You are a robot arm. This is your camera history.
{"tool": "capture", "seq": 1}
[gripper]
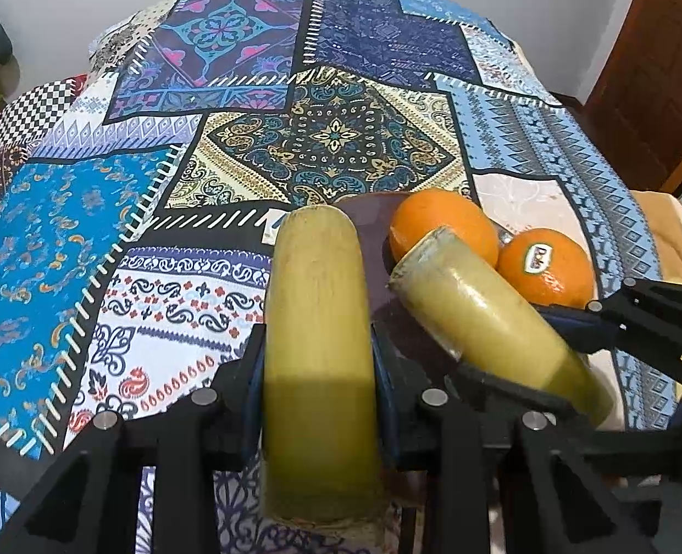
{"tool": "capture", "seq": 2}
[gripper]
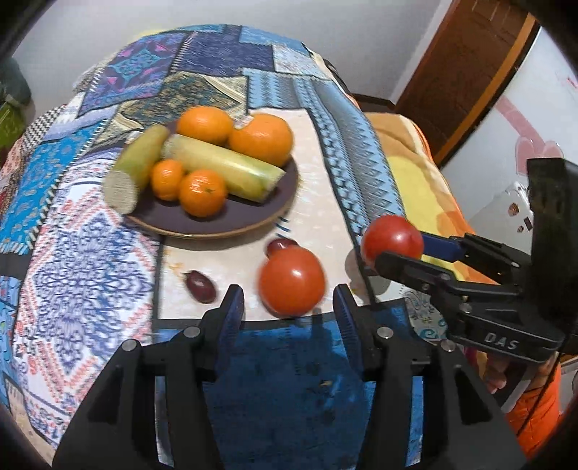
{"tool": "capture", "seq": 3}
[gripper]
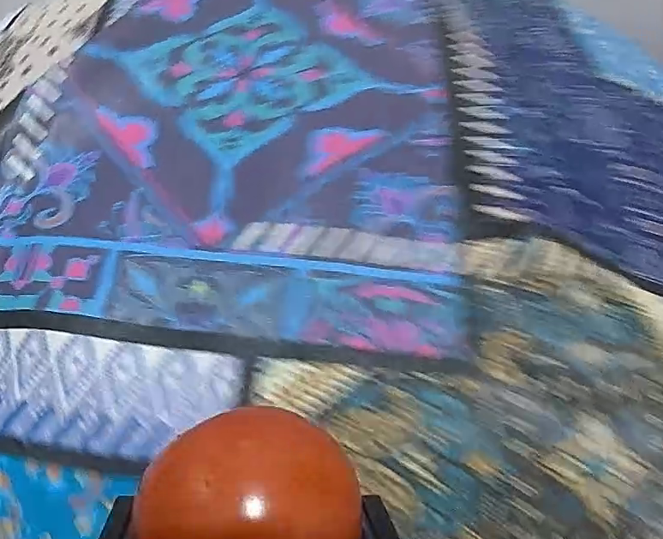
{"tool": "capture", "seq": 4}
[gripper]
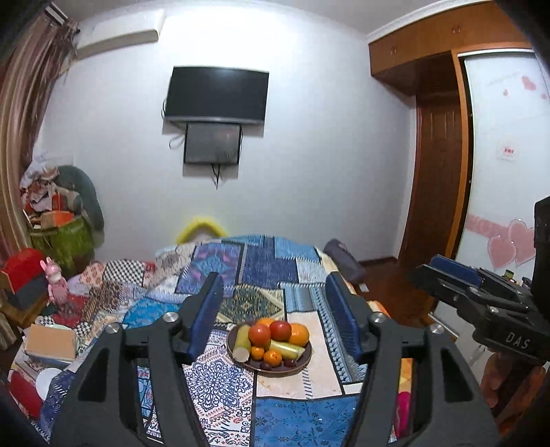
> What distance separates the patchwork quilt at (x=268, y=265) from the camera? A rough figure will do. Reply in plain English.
It's 784 mm away.
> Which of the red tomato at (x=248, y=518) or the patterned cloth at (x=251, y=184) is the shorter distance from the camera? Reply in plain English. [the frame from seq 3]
The nearer one is the red tomato.
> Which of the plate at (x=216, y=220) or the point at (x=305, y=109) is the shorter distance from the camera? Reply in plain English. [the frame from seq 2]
The plate at (x=216, y=220) is in front.
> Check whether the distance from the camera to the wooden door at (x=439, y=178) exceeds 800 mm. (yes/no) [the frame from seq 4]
Yes.
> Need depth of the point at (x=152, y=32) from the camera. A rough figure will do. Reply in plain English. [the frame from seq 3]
About 230 mm.
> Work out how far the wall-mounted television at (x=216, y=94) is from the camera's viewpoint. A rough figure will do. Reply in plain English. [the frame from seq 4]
That's 1255 mm.
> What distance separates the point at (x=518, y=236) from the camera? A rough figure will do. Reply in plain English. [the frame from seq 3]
That's 188 mm.
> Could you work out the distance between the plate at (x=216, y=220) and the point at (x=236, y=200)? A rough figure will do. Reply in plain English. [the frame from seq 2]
I get 33 mm.
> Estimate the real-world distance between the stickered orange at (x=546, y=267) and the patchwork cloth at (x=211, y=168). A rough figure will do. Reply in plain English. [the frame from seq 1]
The distance is about 231 mm.
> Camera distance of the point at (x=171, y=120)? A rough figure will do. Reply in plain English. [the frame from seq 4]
1222 mm or so.
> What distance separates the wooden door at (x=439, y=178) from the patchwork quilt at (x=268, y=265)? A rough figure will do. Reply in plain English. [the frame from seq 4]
They're about 1992 mm apart.
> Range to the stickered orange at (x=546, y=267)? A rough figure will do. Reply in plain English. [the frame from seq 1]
Somewhere near 154 mm.
